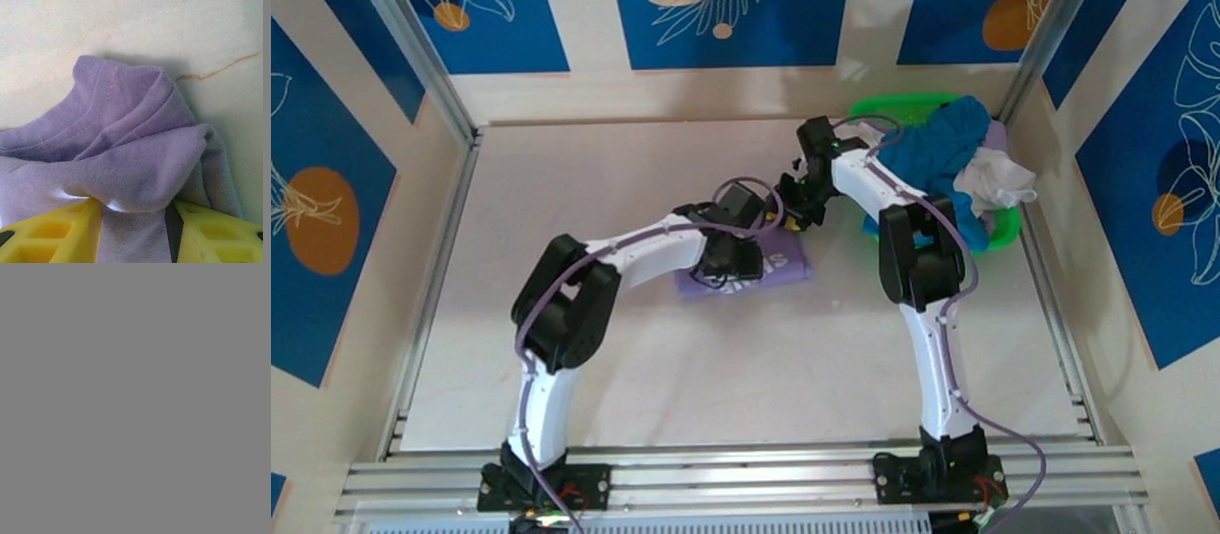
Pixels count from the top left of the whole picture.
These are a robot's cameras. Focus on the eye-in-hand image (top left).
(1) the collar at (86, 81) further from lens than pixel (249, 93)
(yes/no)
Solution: yes
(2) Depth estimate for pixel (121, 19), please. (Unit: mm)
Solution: 73
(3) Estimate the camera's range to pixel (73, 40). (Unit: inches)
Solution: 3.5
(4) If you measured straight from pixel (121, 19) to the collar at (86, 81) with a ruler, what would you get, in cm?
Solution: 2.7
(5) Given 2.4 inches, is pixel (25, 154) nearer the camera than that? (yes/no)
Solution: no
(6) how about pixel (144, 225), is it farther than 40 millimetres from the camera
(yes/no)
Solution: yes
